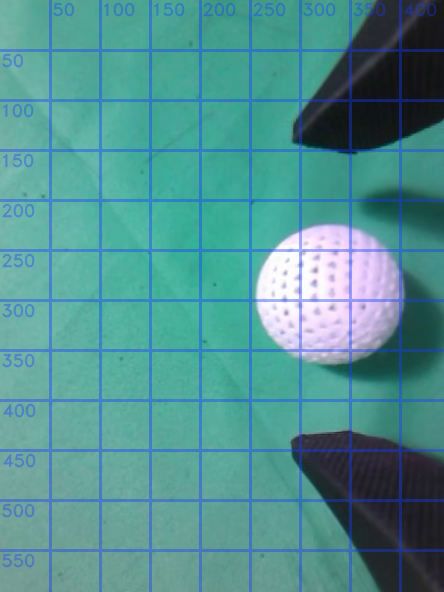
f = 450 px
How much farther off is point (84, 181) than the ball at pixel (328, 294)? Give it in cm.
4.6
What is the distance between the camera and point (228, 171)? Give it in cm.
16.1
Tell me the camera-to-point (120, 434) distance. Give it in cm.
15.1
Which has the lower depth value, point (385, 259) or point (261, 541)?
point (385, 259)
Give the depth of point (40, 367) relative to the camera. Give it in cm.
15.3
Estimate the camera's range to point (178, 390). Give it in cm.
15.2
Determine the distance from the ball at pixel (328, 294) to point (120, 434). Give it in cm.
8.3
